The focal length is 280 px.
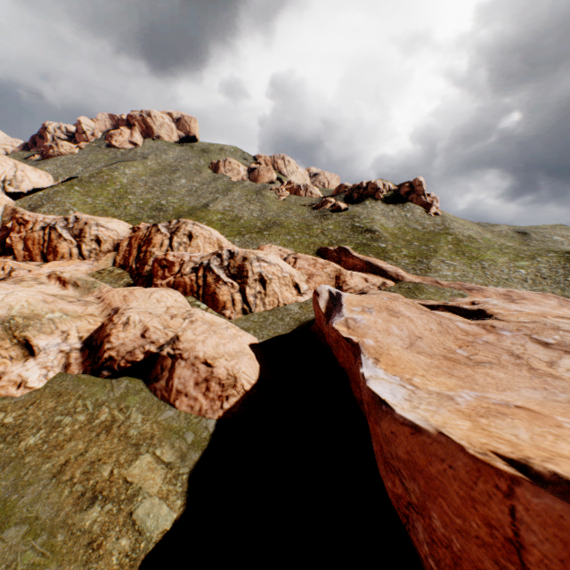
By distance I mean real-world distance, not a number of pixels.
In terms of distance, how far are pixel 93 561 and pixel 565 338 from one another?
25733mm

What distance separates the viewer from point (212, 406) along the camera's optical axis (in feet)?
62.4

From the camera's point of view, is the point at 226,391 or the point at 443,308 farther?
the point at 443,308

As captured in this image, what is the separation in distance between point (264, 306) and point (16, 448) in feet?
72.3

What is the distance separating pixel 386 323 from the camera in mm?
18469

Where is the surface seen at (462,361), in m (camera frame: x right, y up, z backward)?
(9.83, -4.21, -15.77)

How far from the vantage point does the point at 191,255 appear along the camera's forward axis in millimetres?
35906

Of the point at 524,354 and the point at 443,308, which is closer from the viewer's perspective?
the point at 524,354

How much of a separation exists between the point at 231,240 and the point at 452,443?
51.6m

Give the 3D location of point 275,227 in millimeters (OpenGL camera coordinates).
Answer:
(-2082, 12787, -63438)

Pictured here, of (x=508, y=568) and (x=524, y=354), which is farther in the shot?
(x=524, y=354)

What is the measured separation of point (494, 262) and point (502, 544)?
159ft

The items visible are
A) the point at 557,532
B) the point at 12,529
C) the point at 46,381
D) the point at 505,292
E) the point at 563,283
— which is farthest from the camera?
the point at 563,283

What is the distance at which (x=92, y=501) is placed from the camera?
14.0 m

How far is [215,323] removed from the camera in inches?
1014

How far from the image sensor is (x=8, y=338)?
70.7 feet

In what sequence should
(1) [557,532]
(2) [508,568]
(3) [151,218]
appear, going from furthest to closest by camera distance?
(3) [151,218] → (2) [508,568] → (1) [557,532]

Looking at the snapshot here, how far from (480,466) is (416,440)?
169cm

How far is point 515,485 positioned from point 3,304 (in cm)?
3186

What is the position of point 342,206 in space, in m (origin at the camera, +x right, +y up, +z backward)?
(14.26, 19.57, -70.75)

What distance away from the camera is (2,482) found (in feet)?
48.5

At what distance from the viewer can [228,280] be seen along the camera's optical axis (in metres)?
32.4

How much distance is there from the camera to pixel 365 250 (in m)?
50.5
